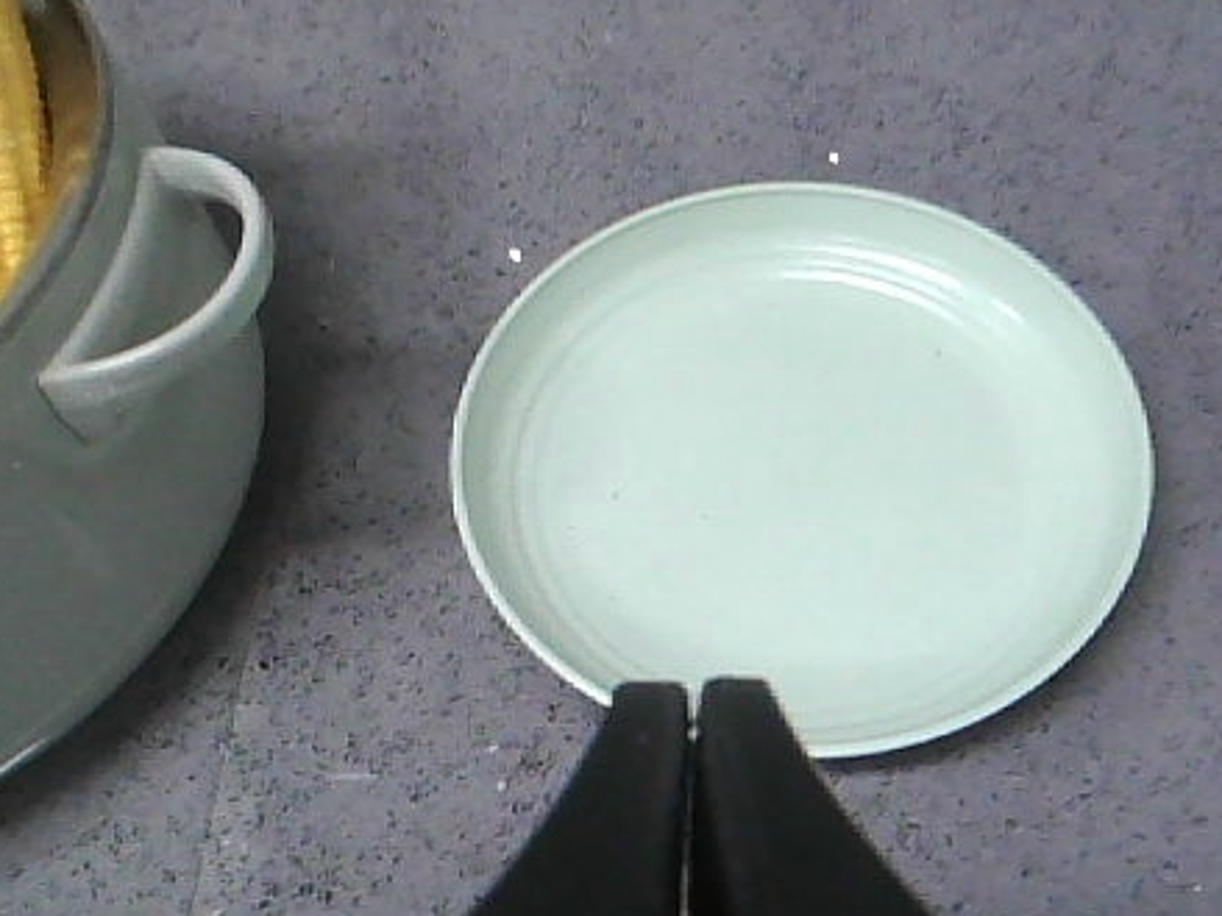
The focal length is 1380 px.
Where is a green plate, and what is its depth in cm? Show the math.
Location: (797, 438)
Opposite edges: (473, 374), (1138, 549)
Size in pixels = √((1138 - 473)² + (549 - 374)²) = 688 px
Physical size ≈ 19.4 cm
Depth = focal length · physical size / size in pixels = 1380 · 19.4 / 688 = 38.9 cm
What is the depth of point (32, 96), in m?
0.335
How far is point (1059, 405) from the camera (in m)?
0.407
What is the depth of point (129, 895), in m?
0.354
